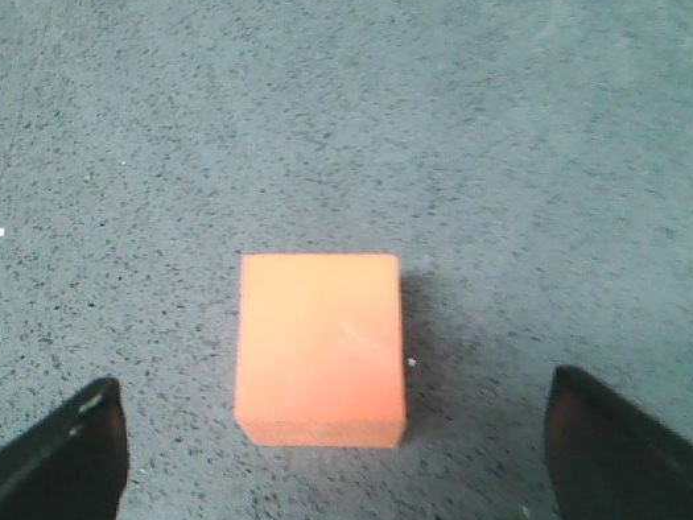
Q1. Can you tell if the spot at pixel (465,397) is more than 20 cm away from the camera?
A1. yep

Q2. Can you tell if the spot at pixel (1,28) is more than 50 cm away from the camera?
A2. nope

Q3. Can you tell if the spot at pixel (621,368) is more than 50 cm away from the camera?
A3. nope

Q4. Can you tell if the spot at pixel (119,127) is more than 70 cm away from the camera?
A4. nope

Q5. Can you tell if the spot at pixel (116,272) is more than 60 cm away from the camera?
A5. nope

